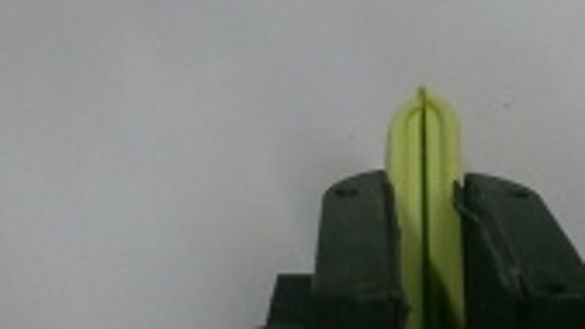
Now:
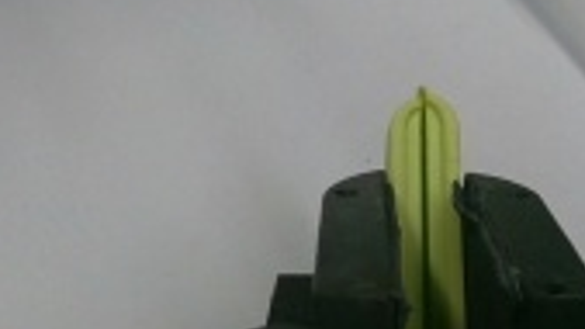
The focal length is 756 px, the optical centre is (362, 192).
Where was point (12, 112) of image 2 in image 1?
[113, 48]
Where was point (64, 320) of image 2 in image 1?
[180, 278]
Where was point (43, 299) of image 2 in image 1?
[157, 255]
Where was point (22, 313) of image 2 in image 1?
[136, 269]
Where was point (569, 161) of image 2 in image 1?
out of view
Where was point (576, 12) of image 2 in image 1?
out of view
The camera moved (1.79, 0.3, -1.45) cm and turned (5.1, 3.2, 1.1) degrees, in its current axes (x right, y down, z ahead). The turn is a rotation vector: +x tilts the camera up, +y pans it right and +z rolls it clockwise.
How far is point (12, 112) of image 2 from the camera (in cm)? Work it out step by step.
Match in image 1: (113, 48)
Lens distortion: small
With the camera's turn undone = (113, 48) rotated by (-5.1, -3.2, -1.1) degrees = (67, 120)
Parallax in x = 67 - 12 = 55 px
Pixels from centre = 67 - 362 = -295 px
Depth = (focal length * move right - pixels from centre * move ahead) / parallax = (756 * 1.79 - (-295) * (-1.45)) / 55 = (1353.24 - 427.75) / 55 = 925.49 / 55 = 16.8 cm
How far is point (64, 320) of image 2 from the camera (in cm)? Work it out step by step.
Match in image 1: (180, 278)
Lens distortion: small
With the camera's turn undone = (180, 278) rotated by (-5.1, -3.2, -1.1) degrees = (134, 353)
Parallax in x = 134 - 64 = 70 px
Pixels from centre = 134 - 362 = -228 px
Depth = (focal length * move right - pixels from centre * move ahead) / parallax = (756 * 1.79 - (-228) * (-1.45)) / 70 = (1353.24 - 330.6) / 70 = 1022.64 / 70 = 14.6 cm
